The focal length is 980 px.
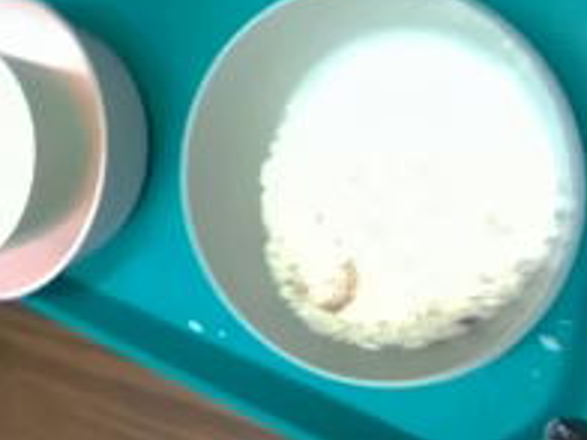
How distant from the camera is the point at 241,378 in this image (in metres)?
0.367

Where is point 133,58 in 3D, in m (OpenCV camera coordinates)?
(-0.064, -0.065, 0.386)

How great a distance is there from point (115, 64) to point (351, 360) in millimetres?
139

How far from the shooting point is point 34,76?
319mm

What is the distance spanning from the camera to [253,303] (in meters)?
0.330

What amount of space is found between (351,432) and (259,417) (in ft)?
0.104

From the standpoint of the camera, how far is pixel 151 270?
38.9 cm

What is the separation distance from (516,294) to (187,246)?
0.126 m

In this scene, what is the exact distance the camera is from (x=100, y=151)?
1.116 feet

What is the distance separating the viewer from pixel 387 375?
12.23 inches

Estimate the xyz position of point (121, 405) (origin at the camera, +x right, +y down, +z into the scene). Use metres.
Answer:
(-0.071, 0.076, 0.405)

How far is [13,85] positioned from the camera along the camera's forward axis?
307mm

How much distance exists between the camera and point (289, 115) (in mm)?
348

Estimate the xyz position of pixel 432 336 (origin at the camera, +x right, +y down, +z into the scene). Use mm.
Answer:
(39, 34, 317)

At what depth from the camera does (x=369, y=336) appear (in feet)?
1.070
